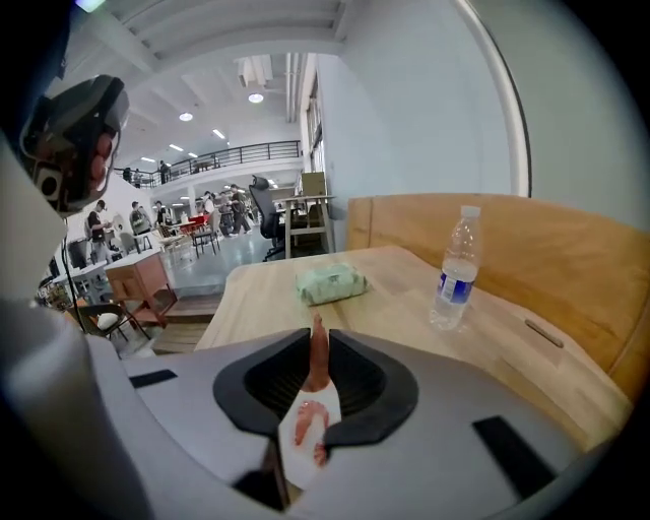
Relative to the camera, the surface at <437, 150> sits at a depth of 47.5 centimetres.
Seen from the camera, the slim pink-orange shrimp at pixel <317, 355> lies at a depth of 9.7 centimetres.
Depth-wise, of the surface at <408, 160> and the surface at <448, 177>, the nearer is the surface at <448, 177>.
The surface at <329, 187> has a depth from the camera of 233.7 centimetres.
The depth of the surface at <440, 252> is 52.0 centimetres.
